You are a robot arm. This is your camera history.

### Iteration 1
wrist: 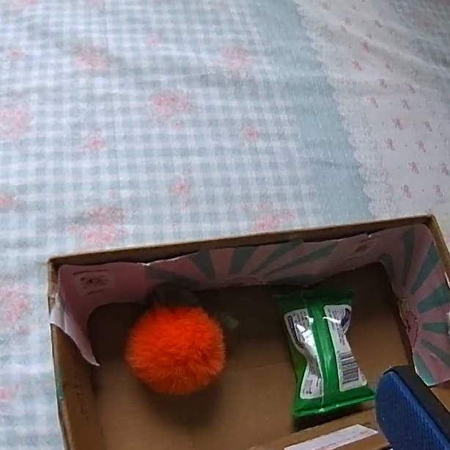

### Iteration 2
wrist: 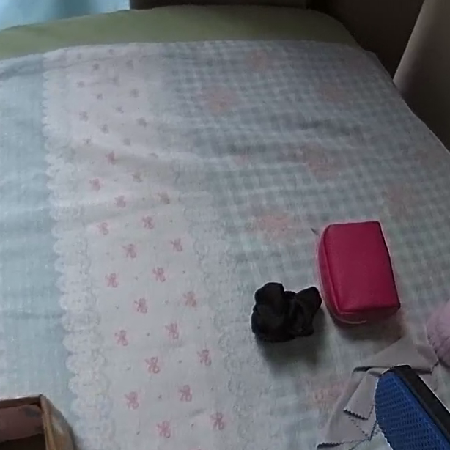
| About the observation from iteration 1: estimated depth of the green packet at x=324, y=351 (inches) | 13.8 |
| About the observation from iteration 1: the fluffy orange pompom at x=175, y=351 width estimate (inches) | 2.9 |
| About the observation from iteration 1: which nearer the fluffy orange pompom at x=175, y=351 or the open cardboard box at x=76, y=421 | open cardboard box |
